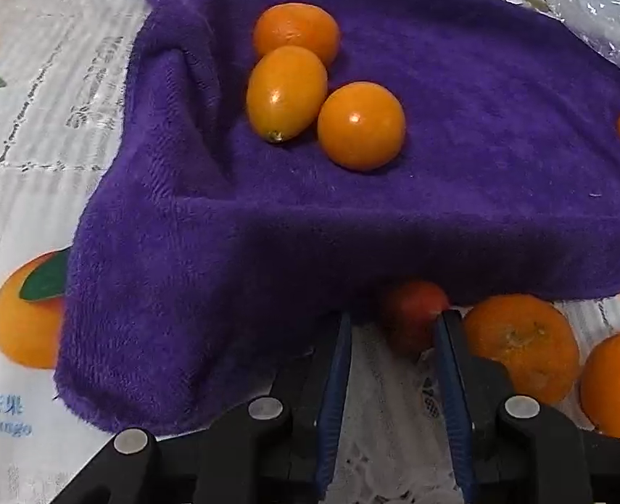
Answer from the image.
How far into the scene is the spot at pixel <437, 72>, counting from the camera, in cm?

23.6 cm from the camera.

How far back from the lens is the spot at pixel <485, 391>, in cm?

That's 8.0 cm.

How much is the distance from the spot at pixel <437, 72> to the spot at pixel <485, 391>, in cm?

Somewhere around 20.8 cm.

How far from the camera would you say the spot at pixel <471, 86> is, in cm?

That's 23.5 cm.

What's the additional depth of the spot at pixel <300, 165> compared with the spot at pixel <427, 323>, in cm?

The gap is 4.6 cm.

What's the distance to the spot at pixel <441, 433> from the camera position, in cm?

Estimated at 12.4 cm.

Could you estimate how far the spot at pixel <608, 227> is from the camera, in cm?

About 13.7 cm from the camera.

